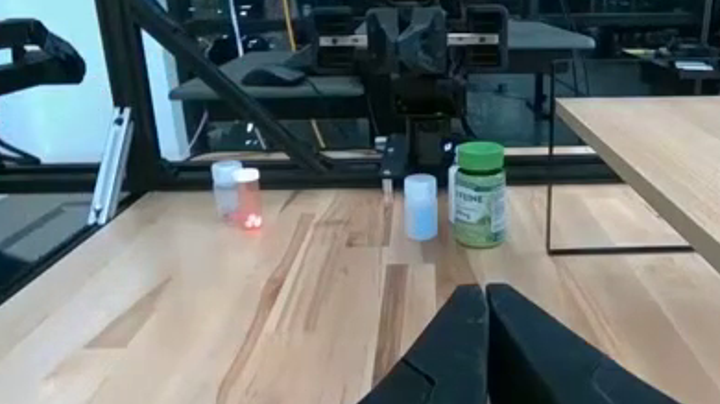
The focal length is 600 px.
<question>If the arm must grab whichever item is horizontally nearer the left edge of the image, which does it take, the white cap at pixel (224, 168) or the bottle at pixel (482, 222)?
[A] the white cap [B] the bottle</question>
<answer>A</answer>
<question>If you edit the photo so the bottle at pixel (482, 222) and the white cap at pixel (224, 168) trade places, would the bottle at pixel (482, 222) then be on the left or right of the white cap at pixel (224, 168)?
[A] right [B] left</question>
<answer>B</answer>
